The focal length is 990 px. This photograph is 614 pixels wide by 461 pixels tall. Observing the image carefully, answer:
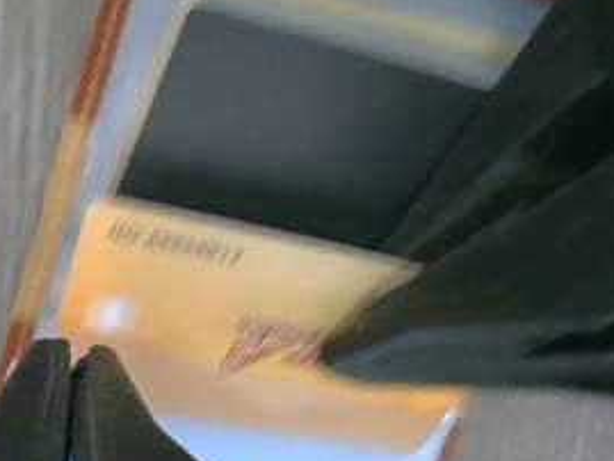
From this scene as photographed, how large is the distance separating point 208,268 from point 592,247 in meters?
0.069

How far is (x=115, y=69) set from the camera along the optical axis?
7.22 inches

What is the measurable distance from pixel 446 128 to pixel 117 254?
0.211 feet

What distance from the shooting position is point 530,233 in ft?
0.511

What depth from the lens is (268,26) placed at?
16.8cm

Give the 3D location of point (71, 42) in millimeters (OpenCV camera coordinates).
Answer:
(-46, -37, 190)

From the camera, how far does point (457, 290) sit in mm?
167

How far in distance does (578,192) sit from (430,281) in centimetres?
3.4

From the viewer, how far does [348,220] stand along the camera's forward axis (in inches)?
7.60

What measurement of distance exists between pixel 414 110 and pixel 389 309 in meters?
0.036

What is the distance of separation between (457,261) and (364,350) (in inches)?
1.12

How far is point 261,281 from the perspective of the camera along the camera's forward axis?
189mm

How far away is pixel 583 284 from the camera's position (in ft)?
0.467

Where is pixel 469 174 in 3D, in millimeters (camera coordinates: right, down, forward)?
(26, -9, 177)

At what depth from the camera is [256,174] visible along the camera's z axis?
181 millimetres

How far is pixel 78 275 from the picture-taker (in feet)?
0.584

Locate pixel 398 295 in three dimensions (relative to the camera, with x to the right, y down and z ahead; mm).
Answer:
(15, 12, 183)

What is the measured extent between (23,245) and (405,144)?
0.077m
